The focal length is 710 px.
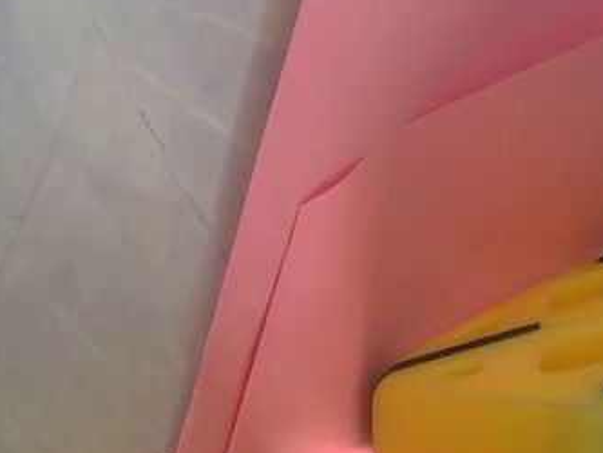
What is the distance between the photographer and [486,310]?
0.103m

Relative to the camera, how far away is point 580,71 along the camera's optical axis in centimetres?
10.6

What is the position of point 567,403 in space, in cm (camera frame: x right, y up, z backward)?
(2.4, -1.6, -6.3)

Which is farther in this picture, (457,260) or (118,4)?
(457,260)

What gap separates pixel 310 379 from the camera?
0.289 ft

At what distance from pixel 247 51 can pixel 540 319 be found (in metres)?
0.049

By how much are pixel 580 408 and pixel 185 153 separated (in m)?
0.046

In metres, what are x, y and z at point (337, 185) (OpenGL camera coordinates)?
(0.004, 0.005, -0.086)

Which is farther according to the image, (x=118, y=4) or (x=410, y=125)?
(x=410, y=125)

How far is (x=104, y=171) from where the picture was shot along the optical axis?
0.072 metres

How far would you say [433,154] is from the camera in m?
0.093

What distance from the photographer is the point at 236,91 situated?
7.8cm

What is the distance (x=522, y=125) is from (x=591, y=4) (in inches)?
0.84

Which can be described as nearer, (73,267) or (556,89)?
(73,267)

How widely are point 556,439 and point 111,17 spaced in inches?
2.26

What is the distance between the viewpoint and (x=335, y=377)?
0.090 meters

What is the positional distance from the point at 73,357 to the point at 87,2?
35 mm

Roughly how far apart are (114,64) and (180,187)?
0.014 meters

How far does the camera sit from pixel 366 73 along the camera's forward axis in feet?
0.283

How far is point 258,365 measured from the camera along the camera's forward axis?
0.084m

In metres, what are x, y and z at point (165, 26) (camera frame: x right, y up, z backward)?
(-0.014, 0.020, -0.073)
